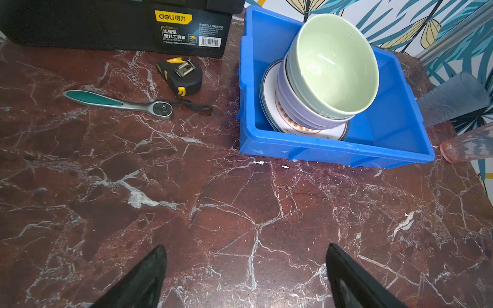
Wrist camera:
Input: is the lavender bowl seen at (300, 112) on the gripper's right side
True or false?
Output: true
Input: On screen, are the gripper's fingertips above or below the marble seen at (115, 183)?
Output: below
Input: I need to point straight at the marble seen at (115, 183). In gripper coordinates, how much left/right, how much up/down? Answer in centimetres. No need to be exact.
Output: 18 cm left; 6 cm down
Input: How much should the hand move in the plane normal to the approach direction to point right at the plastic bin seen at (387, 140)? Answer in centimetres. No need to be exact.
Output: 32 cm right; 6 cm down
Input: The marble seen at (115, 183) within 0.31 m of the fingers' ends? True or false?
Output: true
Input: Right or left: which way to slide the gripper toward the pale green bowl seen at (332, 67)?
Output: right
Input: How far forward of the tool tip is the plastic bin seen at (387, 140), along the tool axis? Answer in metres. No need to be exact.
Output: about 0.30 m
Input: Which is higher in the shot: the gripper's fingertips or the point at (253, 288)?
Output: the gripper's fingertips
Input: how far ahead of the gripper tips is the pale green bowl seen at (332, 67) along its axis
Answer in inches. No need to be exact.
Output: about 12 in
